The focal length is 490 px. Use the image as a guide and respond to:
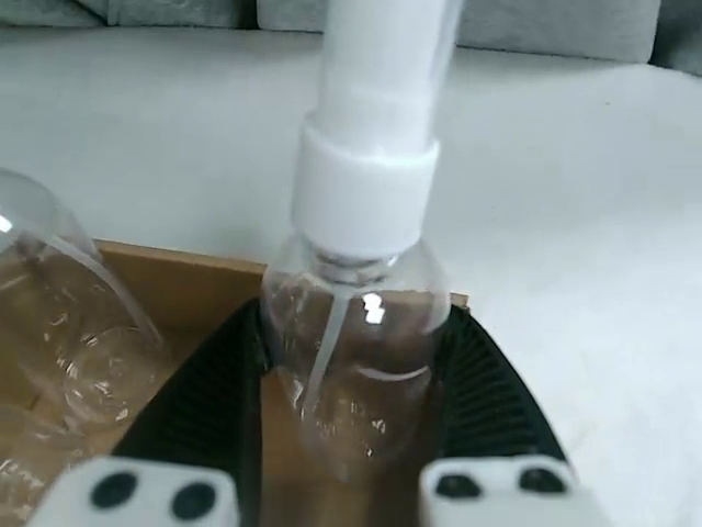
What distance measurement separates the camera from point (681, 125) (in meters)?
0.275

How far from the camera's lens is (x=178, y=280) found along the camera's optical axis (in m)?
0.166

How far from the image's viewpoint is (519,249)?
0.744 ft

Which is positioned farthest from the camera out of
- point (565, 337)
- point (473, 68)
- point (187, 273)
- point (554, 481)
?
point (473, 68)

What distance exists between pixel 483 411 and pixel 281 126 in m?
0.224

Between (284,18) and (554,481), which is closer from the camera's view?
(554,481)

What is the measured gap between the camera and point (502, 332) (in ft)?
0.662

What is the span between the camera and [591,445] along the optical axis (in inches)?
6.87

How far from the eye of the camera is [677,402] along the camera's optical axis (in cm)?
18.3

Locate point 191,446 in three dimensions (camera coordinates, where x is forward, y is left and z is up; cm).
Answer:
(8.6, 3.0, -3.2)

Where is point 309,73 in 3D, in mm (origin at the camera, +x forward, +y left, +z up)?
(311, 33, 120)

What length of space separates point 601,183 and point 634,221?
2.6cm

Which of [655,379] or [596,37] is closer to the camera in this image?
[655,379]

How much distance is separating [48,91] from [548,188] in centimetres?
30.2

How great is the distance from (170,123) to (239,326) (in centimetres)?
20.3

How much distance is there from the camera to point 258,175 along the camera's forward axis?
260 mm

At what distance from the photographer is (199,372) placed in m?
0.107

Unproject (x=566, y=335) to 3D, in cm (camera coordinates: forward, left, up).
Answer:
(20.0, -8.2, -2.9)

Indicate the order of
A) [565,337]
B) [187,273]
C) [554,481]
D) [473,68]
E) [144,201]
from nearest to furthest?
[554,481] → [187,273] → [565,337] → [144,201] → [473,68]

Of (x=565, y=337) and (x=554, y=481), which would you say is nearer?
(x=554, y=481)

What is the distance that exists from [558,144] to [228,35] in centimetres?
22.4

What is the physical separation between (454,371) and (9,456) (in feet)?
0.532

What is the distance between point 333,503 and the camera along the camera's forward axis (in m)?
0.163
